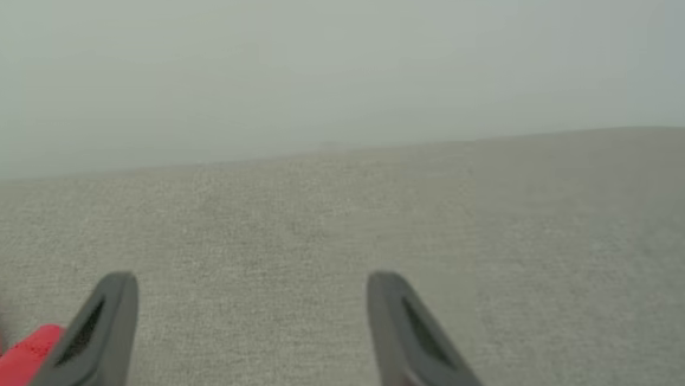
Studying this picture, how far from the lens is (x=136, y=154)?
0.594 metres

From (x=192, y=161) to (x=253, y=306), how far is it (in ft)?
1.142

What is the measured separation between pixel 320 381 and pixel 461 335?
7.1cm

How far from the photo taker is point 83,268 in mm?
317

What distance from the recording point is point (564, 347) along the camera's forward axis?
0.892ft

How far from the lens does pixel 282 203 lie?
14.67 inches

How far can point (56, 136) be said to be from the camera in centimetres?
57.4

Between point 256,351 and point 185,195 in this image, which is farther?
point 185,195

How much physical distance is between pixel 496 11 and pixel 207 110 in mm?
280

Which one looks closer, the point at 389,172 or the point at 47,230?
the point at 47,230

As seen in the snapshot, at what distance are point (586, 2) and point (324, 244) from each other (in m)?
0.377

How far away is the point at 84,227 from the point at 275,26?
27.7cm

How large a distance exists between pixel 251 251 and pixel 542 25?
38.3 cm

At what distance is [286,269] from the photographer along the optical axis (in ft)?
1.029

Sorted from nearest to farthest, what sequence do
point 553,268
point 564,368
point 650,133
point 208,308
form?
1. point 564,368
2. point 208,308
3. point 553,268
4. point 650,133

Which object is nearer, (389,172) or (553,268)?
(553,268)

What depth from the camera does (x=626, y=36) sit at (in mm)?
587

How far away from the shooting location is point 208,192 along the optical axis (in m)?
0.389

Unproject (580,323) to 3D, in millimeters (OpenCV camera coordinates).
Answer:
(110, 62, 285)

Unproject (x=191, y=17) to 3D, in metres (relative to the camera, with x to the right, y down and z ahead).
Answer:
(-0.138, -0.160, 0.529)

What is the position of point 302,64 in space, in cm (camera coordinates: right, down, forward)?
(-4.0, -12.1, 56.7)

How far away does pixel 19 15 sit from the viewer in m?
0.507

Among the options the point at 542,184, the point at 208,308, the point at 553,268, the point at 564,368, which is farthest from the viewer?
the point at 542,184
